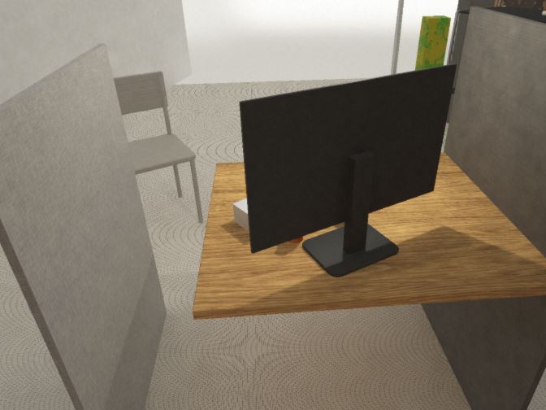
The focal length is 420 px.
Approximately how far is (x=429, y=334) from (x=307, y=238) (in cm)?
100.1

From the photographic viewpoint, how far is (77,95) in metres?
1.166

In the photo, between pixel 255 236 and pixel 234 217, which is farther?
pixel 234 217

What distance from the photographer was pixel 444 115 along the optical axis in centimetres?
106.8

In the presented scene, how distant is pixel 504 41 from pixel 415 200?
52.6cm

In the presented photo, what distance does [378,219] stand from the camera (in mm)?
1249

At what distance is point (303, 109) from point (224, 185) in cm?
65.6

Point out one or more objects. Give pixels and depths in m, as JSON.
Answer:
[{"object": "monitor", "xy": [342, 161], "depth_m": 0.973}]

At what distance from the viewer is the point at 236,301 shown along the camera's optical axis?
0.978m

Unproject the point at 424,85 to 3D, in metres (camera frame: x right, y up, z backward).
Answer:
(0.359, 0.282, -0.988)

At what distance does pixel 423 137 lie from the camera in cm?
106.6

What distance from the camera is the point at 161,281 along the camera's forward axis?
221.4 centimetres

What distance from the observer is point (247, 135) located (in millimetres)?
827

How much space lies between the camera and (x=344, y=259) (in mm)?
1076

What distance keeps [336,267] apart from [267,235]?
20.9 cm

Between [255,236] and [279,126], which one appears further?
[255,236]

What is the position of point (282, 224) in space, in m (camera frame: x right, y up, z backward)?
(0.022, -0.046, -0.974)

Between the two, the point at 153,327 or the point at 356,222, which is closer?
the point at 356,222
